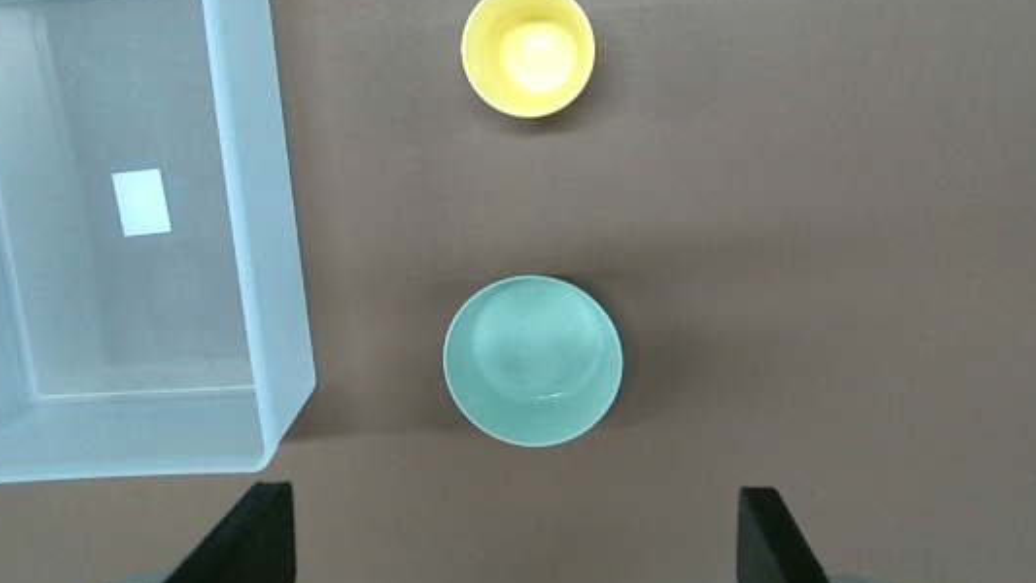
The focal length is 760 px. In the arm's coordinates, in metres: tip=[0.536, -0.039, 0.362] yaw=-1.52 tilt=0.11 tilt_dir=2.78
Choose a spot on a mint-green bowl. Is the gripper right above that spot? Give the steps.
Mint-green bowl: pixel (533, 350)
Spot straight below the gripper: (576, 202)
Offset right in the picture ≈ -0.034 m
Offset up in the picture ≈ -0.109 m
Picture right, in the arm's axes = (cos(yaw), sin(yaw)) = (cos(-1.52), sin(-1.52)) = (0.051, -0.999)
Picture up, in the arm's axes = (-sin(yaw), cos(yaw)) = (0.999, 0.051)
Move = offset right * picture right + offset up * picture up = -0.034 * (0.051, -0.999) + (-0.109) * (0.999, 0.051) = (-0.111, 0.028) m
Goal = tip + move = (0.536, -0.039) + (-0.111, 0.028) = (0.425, -0.011) m
Distance to move = sqrt((-0.111)^2 + 0.028^2) = 0.114 m
Lined up (within 0.02 m)? 0.114 >= 0.02, so no
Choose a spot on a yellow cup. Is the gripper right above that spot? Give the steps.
Yellow cup: pixel (529, 45)
Spot straight below the gripper: (576, 202)
Offset right in the picture ≈ -0.032 m
Offset up in the picture ≈ 0.108 m
Picture right, in the arm's axes = (cos(yaw), sin(yaw)) = (cos(-1.52), sin(-1.52)) = (0.051, -0.999)
Picture up, in the arm's axes = (-sin(yaw), cos(yaw)) = (0.999, 0.051)
Move = offset right * picture right + offset up * picture up = -0.032 * (0.051, -0.999) + 0.108 * (0.999, 0.051) = (0.106, 0.037) m
Goal = tip + move = (0.536, -0.039) + (0.106, 0.037) = (0.642, -0.002) m
Distance to move = sqrt(0.106^2 + 0.037^2) = 0.112 m
Lined up (within 0.02 m)? 0.112 >= 0.02, so no
